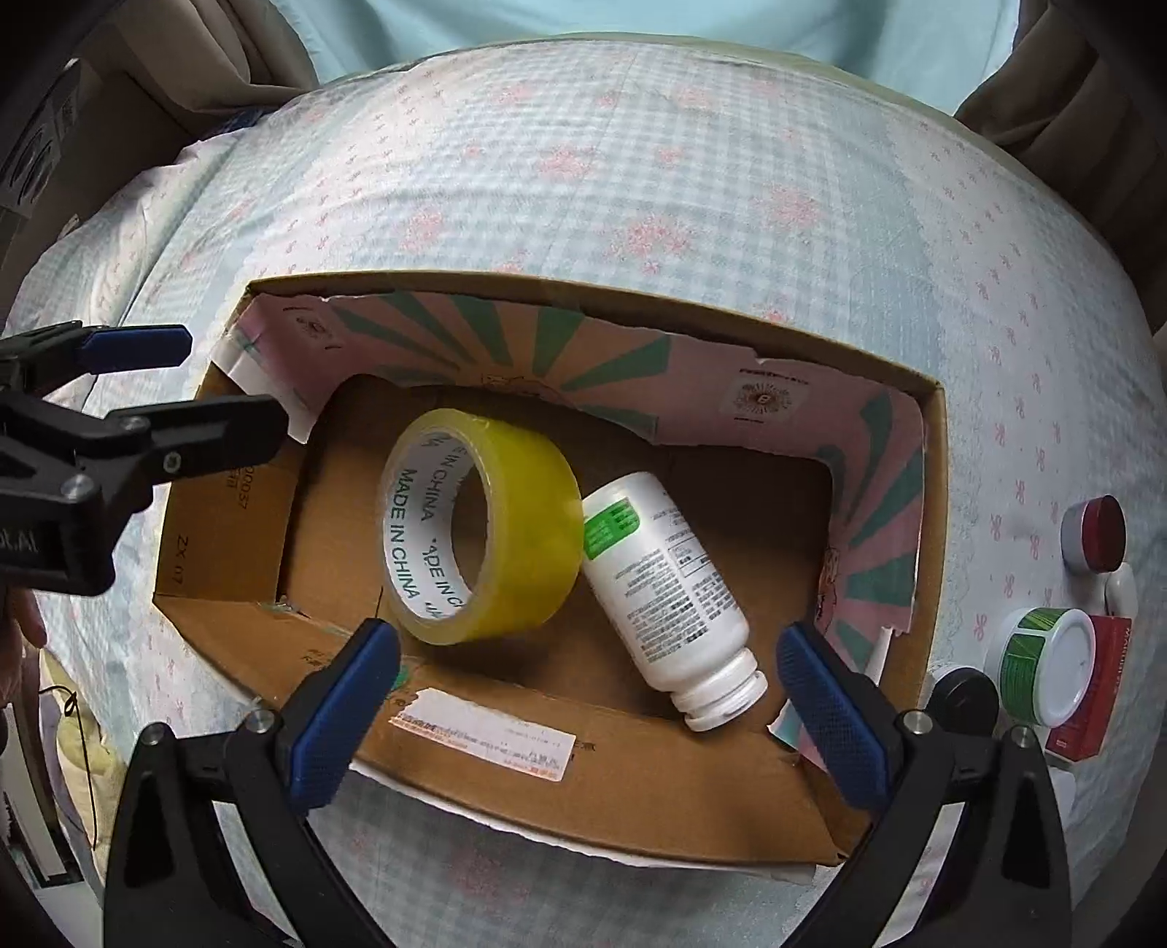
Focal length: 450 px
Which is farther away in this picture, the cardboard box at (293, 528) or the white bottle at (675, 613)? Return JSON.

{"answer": "cardboard box"}

